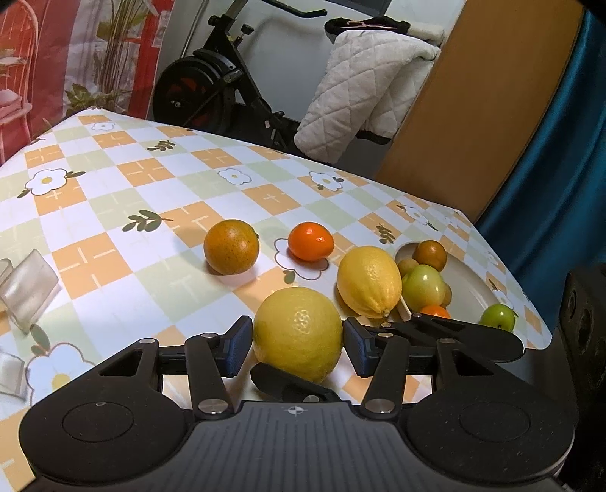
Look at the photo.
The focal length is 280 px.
<question>How much distance separates the camera from the mandarin located at 310,240? Use a full sentence.</question>
<answer>In camera coordinates, the mandarin located at 310,240 has a depth of 10.2 inches.</answer>
<question>Need depth of the white plate located at 469,288 from the camera. Use a full sentence.</question>
<answer>The distance from the camera to the white plate located at 469,288 comes out to 13.4 inches.</answer>
<question>Roughly how far is the green fruit located at 498,316 from the surface at 372,318 in the actual scene? Use a full sentence.</question>
<answer>The distance of the green fruit located at 498,316 from the surface at 372,318 is about 6.5 inches.</answer>
<question>If I'm looking through this camera, how far away is the green fruit located at 498,316? Use a full sentence.</question>
<answer>Seen from the camera, the green fruit located at 498,316 lies at a depth of 10.4 inches.</answer>
<question>Let me know the depth of the green tomato located at 422,288. Use a full sentence.</question>
<answer>Along the camera's viewing axis, the green tomato located at 422,288 is 9.9 inches out.</answer>
<question>The surface at 185,80: more than 90 inches from the lens or not? Yes or no?</question>
<answer>no</answer>
<question>Which one is farther, camera-wise: the surface at 209,28 or the surface at 348,38? Use a full sentence.</question>
<answer>Comparing how far the surface at 209,28 and the surface at 348,38 are from the camera, the farther is the surface at 209,28.</answer>
